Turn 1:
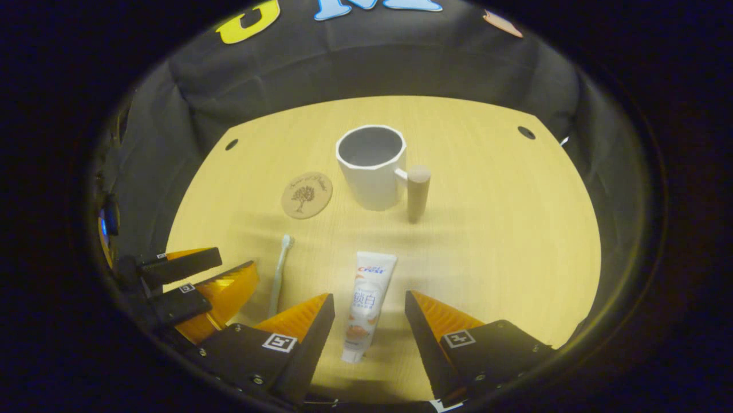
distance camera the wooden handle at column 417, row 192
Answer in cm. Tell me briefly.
The depth is 18.0 centimetres.
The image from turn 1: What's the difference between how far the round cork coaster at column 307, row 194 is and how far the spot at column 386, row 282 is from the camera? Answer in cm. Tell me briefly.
By about 9.0 centimetres.
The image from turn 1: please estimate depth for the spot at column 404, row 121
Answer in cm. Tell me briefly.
Approximately 37.5 centimetres.
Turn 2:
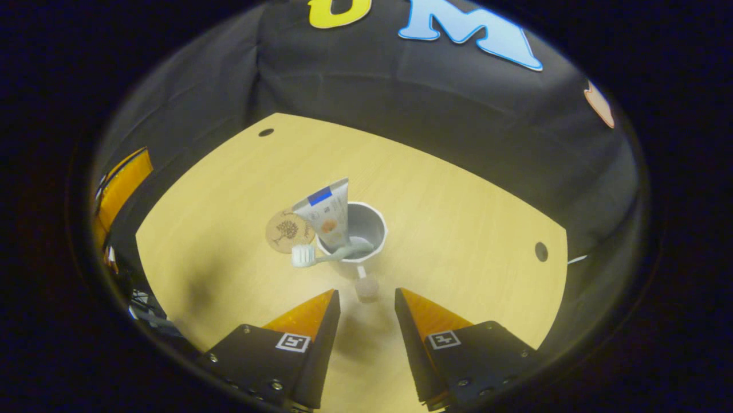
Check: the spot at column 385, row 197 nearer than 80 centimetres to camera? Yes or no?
Yes
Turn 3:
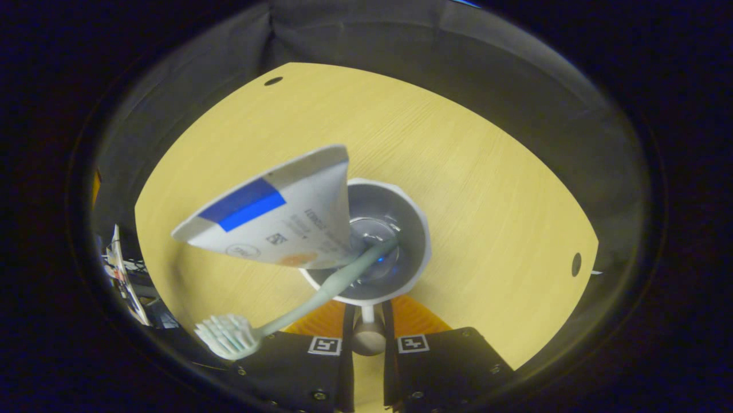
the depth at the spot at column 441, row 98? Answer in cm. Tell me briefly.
Approximately 27.7 centimetres.
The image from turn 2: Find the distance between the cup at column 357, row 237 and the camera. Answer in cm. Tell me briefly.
Roughly 29.2 centimetres.
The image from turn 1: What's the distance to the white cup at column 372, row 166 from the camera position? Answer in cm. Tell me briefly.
Maybe 18.9 centimetres.
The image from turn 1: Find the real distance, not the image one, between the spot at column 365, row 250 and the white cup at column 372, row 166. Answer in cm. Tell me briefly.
The distance is about 12.9 centimetres.
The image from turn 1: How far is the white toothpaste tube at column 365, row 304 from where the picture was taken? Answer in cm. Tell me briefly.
Estimated at 19.2 centimetres.
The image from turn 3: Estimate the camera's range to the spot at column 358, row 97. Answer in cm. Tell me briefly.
Approximately 27.7 centimetres.
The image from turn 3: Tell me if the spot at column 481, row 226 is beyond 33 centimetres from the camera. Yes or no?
No
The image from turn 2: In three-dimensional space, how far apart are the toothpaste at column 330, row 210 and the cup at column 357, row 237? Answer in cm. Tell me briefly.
Roughly 15.2 centimetres.
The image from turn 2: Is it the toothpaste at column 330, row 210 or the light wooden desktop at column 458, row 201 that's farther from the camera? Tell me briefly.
The light wooden desktop is the farther one.
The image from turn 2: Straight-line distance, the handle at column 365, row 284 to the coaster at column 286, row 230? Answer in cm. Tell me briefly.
Just about 21.4 centimetres.
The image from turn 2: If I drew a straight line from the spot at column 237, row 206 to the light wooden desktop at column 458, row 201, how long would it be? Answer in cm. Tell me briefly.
Somewhere around 49.7 centimetres.
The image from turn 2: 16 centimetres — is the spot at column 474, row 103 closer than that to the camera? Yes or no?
No
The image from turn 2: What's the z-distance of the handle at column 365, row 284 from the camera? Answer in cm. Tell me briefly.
The depth is 16.5 centimetres.
